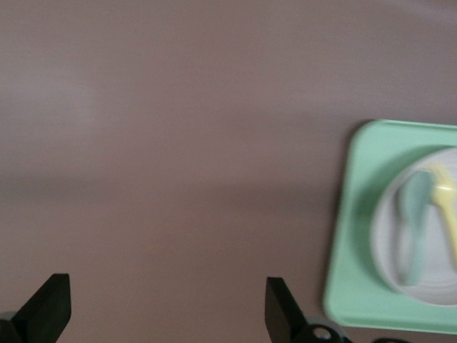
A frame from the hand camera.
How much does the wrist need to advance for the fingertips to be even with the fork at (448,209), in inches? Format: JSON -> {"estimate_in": 8.9}
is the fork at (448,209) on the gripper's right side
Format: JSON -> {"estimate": true}
